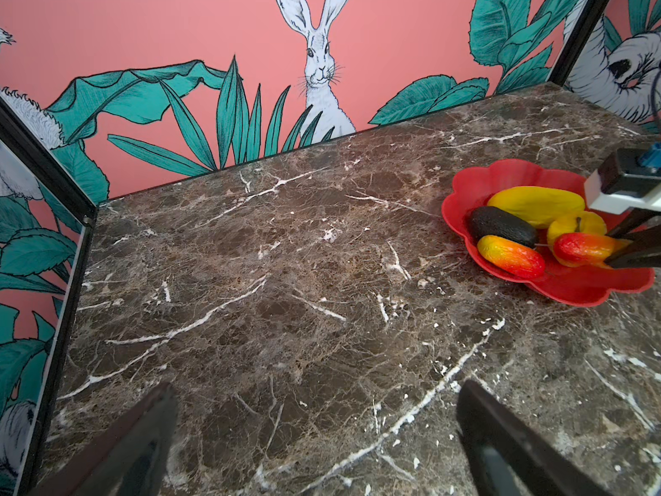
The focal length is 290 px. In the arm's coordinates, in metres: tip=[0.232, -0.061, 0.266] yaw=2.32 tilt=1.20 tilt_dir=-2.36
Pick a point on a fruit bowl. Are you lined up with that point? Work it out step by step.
Fruit bowl: pixel (581, 287)
Where the gripper would land, going straight down: (334, 471)
Error right in the picture ≈ 0.324 m
Error up in the picture ≈ 0.165 m
Picture right, in the arm's axes = (cos(yaw), sin(yaw)) = (cos(2.32), sin(2.32)) = (-0.681, 0.732)
Picture up, in the arm's axes = (-sin(yaw), cos(yaw)) = (-0.732, -0.681)
Move = error right × picture right + error up × picture up = 0.324 × (-0.681, 0.732) + 0.165 × (-0.732, -0.681) = (-0.341, 0.125) m
Goal = tip + move = (0.232, -0.061) + (-0.341, 0.125) = (-0.109, 0.064) m
Length of the move = √((-0.341)² + 0.125²) = 0.363 m
Lined up (within 0.02 m)? 0.363 ≥ 0.02, so no
